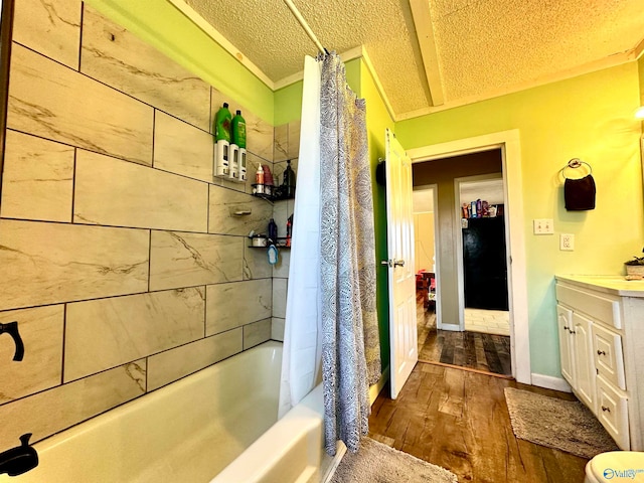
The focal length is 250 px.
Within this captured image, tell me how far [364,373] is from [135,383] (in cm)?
103

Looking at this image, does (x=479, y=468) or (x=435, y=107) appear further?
(x=435, y=107)

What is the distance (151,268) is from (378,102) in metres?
1.99

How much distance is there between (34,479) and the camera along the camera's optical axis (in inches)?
30.0

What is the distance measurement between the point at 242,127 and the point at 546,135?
89.5 inches

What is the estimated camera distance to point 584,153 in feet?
6.04

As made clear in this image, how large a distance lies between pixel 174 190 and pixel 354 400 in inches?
50.9

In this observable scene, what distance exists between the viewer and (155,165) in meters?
1.18

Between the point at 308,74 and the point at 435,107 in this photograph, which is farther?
the point at 435,107

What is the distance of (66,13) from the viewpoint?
0.93m

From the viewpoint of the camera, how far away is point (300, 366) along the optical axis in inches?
45.1

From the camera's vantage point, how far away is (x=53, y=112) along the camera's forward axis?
2.93 feet

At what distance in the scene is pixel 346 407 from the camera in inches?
42.3

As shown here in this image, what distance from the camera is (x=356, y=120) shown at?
1.51 m

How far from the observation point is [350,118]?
141 centimetres

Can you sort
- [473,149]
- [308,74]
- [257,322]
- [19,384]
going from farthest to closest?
[473,149], [257,322], [308,74], [19,384]

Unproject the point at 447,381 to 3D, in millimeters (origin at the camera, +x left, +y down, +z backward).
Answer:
(-992, 1111, -1991)

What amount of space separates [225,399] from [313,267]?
0.94 m

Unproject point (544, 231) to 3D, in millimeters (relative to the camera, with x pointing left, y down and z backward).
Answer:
(-1704, -73, -1923)

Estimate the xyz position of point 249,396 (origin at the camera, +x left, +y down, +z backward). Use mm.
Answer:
(442, 942, -1523)

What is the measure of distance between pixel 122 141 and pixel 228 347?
3.93ft

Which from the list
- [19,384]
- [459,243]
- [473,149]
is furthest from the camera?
[459,243]
